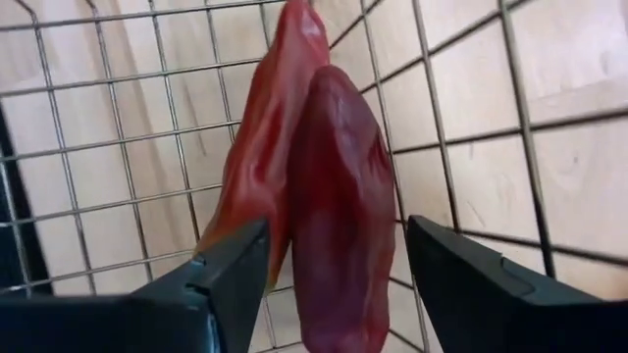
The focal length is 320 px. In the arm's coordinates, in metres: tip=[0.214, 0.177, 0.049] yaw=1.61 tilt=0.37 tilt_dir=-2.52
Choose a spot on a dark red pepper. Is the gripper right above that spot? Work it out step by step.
Dark red pepper: pixel (340, 191)
Going straight down, the gripper lands at: (344, 230)
Gap right in the picture ≈ -0.001 m
Gap up in the picture ≈ 0.013 m
Picture right, in the arm's axes = (cos(yaw), sin(yaw)) = (cos(1.61), sin(1.61)) = (-0.039, 0.999)
Picture up, in the arm's axes = (-sin(yaw), cos(yaw)) = (-0.999, -0.039)
Move = gap right · picture right + gap up · picture up = -0.001 · (-0.039, 0.999) + 0.013 · (-0.999, -0.039) = (-0.013, -0.002) m
Goal = tip + move = (0.214, 0.177) + (-0.013, -0.002) = (0.201, 0.175) m
Length of the move = √((-0.013)² + (-0.002)²) = 0.013 m
Lined up (within 0.02 m)? 0.013 < 0.02, so yes
